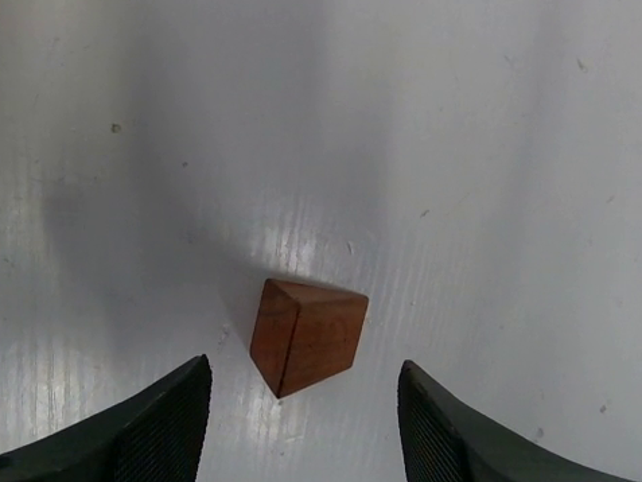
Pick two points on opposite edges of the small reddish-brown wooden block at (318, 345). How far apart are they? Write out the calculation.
True span ≈ 3.8 cm
Endpoints: (255, 331), (355, 353)
Span in pixels = sqrt((355 - 255)^2 + (353 - 331)^2) = 102 px
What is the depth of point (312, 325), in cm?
16.5
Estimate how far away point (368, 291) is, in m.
0.20
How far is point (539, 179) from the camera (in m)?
0.21
